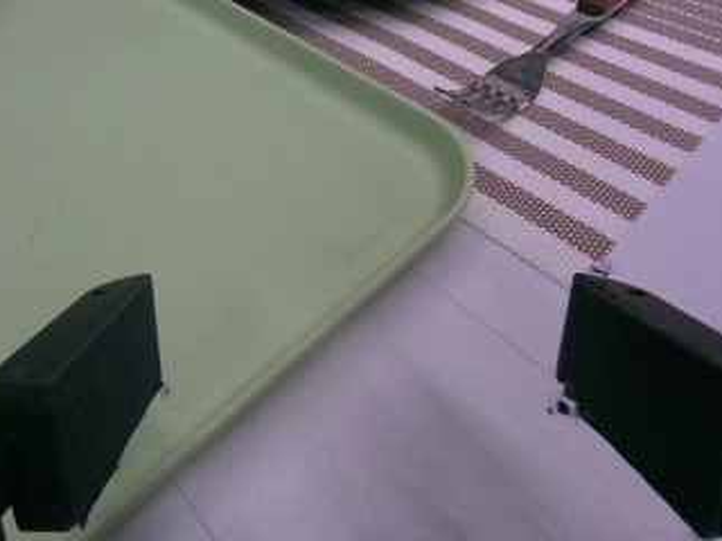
Operator: Say the depth of the spot at pixel (x=450, y=382). In inches, please.
Robot: Looks like 5.6 inches.
Operator: The spot at pixel (x=62, y=246) or the spot at pixel (x=714, y=361), farther from camera?
Robot: The spot at pixel (x=62, y=246) is further away.
Operator: Depth estimate for the spot at pixel (x=159, y=269), please. In inches, please.
Robot: Estimated at 6.1 inches.
Operator: is the spot at pixel (x=107, y=386) further away than 2 inches from cam
Yes or no?
Robot: Yes
Operator: Please report the distance between the lens and the spot at pixel (x=46, y=68). In inches, please.
Robot: 8.4 inches, roughly.
